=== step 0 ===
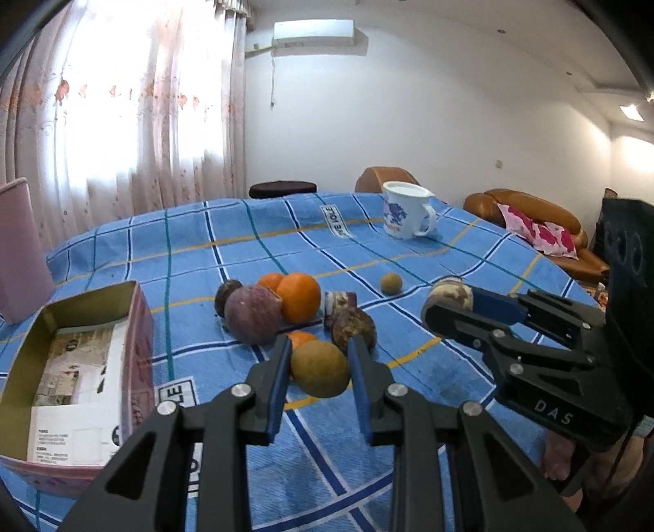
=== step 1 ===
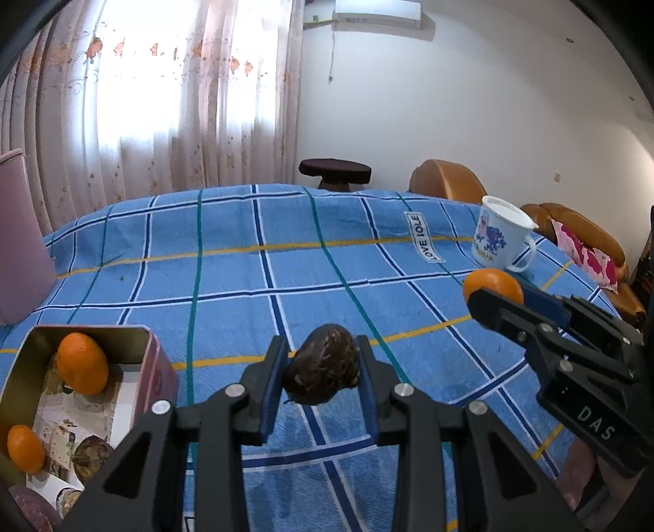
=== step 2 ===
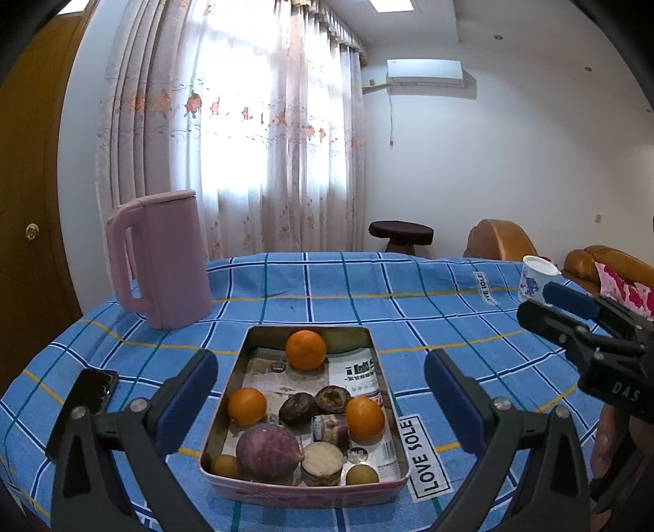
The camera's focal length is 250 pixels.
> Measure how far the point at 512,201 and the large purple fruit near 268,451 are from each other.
2781mm.
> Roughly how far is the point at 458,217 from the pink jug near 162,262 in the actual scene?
2588mm.
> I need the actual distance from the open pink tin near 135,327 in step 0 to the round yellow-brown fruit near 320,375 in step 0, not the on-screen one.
158mm.
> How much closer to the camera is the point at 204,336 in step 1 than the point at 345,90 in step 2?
1644mm.
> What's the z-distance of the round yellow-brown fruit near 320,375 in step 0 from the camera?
101mm.
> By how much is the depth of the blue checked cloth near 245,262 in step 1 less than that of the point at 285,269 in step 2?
207mm.
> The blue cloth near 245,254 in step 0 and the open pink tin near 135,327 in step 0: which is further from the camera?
The blue cloth.
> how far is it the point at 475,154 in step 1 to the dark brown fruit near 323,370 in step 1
2621mm.
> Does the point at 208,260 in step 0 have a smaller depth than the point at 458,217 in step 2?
Yes.
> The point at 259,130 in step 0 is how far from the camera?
2179mm.
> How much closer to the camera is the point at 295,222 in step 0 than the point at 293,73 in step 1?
1199mm.
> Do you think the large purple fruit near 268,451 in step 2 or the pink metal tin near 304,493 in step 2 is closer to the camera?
The pink metal tin.
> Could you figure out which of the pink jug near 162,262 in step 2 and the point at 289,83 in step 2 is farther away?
The point at 289,83 in step 2.
